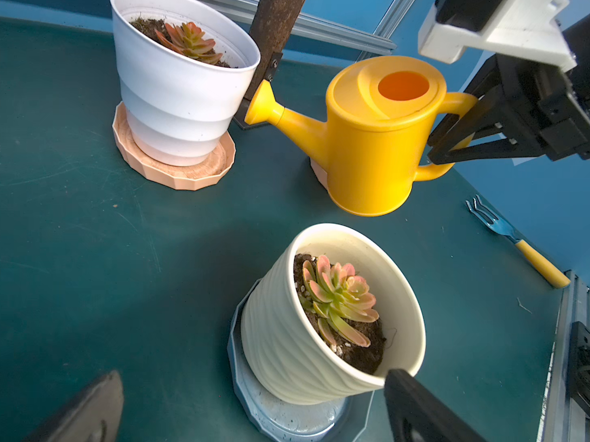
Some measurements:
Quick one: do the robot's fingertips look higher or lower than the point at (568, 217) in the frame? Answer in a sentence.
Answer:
The robot's fingertips are lower in the frame.
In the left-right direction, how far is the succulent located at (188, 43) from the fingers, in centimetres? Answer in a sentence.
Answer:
For the fingers to line up with the succulent located at (188, 43), the hand should shift 6 centimeters left.
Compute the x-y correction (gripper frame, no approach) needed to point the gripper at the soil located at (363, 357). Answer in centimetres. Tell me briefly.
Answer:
Shift 7 centimeters right and 8 centimeters down.
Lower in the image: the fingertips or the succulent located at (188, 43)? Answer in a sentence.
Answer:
The fingertips are lower in the image.
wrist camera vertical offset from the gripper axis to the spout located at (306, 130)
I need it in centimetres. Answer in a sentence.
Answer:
The up/down offset of the spout located at (306, 130) from the tool axis, in the end effector's frame, is 3 centimeters up.
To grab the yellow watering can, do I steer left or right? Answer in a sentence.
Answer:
To reach the yellow watering can, the hand has to go right.
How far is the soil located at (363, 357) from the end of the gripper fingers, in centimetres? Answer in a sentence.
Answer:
The gap from the gripper tips to the soil located at (363, 357) is around 12 centimeters.
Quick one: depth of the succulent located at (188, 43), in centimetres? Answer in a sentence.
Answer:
In this image, the depth of the succulent located at (188, 43) is roughly 24 centimeters.
